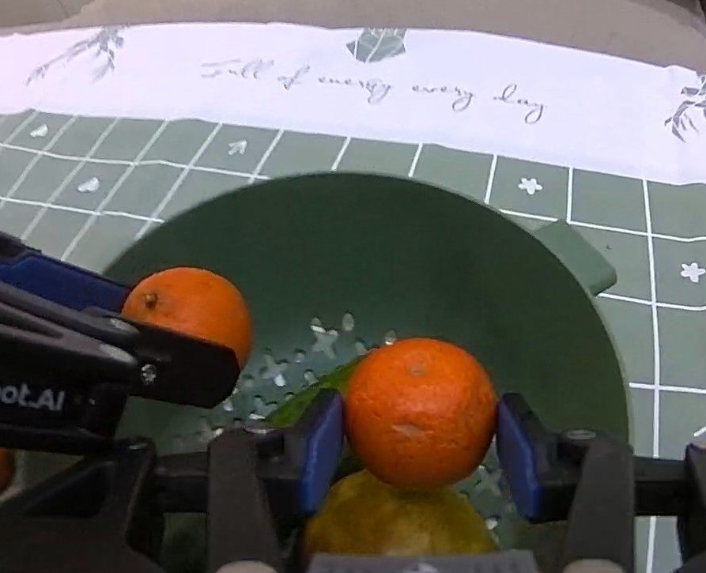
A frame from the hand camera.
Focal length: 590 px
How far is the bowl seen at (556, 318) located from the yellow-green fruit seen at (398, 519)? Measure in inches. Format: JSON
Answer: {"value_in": 3.5}
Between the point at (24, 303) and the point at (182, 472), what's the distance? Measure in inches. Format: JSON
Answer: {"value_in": 1.9}
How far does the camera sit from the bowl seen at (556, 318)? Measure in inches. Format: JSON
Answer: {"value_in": 7.8}
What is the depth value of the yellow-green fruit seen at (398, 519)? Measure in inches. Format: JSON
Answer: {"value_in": 6.5}
